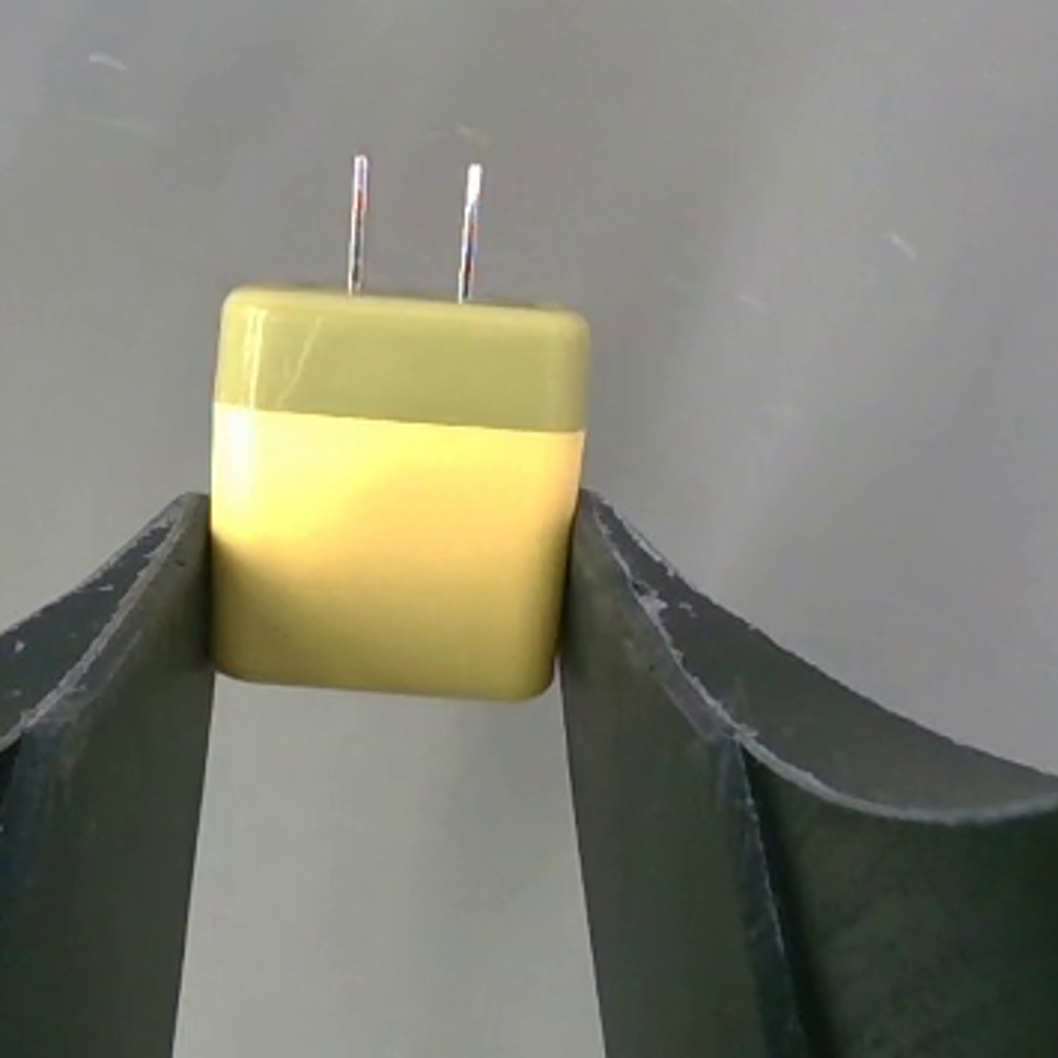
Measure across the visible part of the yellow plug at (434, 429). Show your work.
Real span ≈ 4.1 cm
Edges: (216, 414), (582, 440)
Span in the image = √((582 − 216)² + (440 − 414)²) = 367 px
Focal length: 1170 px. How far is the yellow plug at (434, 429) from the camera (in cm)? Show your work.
Depth = focal length × real span ÷ span in the image = 1170 × 4.1 ÷ 367 = 13.1 cm
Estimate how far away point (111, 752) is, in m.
0.09
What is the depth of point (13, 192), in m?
0.31
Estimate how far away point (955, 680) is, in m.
0.23
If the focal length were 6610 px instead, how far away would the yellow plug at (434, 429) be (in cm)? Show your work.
Depth = focal length × real span ÷ span in the image = 6610 × 4.1 ÷ 367 = 73.8 cm
